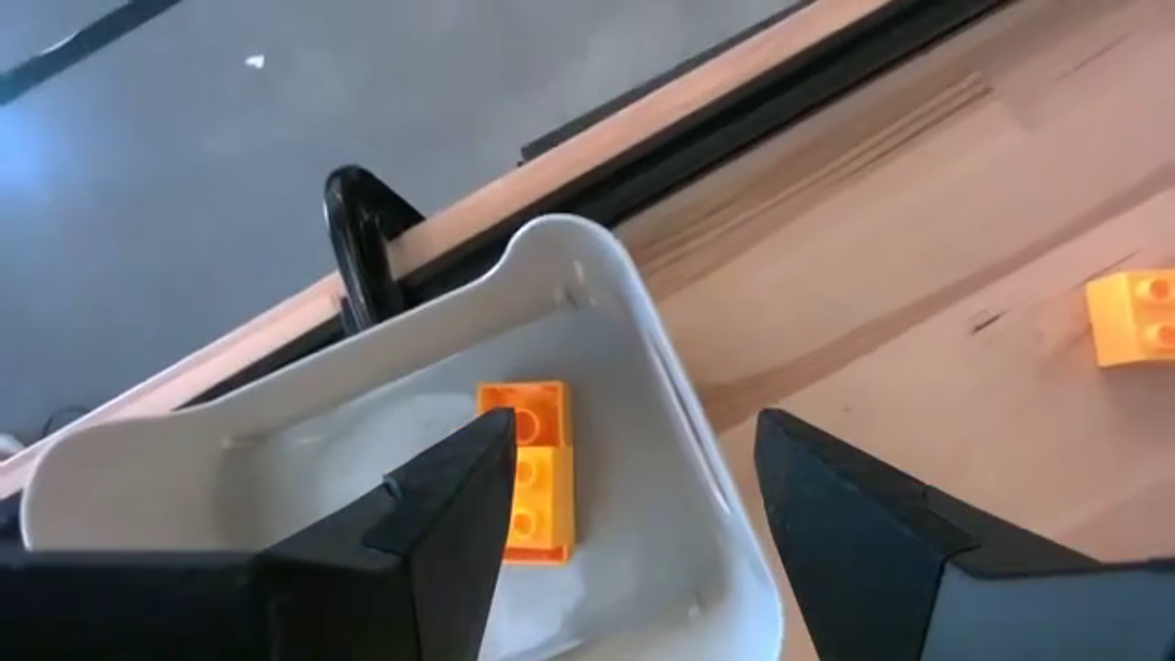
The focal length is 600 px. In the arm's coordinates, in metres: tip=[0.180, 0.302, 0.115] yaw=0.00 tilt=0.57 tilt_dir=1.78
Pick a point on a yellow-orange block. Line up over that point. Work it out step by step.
Yellow-orange block: pixel (1128, 296)
Where the gripper would land: (663, 450)
Error right in the image ≈ 0.165 m
Error up in the image ≈ 0.051 m
Image right, in the arm's axes = (cos(yaw), sin(yaw)) = (cos(0.00), sin(0.00)) = (1.000, 0.000)
Image up, in the arm's axes = (-sin(yaw), cos(yaw)) = (0.000, 1.000)
Move = error right × image right + error up × image up = 0.165 × (1.000, 0.000) + 0.051 × (0.000, 1.000) = (0.165, 0.051) m
Target = tip + move = (0.180, 0.302) + (0.165, 0.051) = (0.345, 0.353) m
Length of the move = √(0.165² + 0.051²) = 0.173 m
Lined up to begin with (within 0.02 m)? 0.173 ≥ 0.02, so no
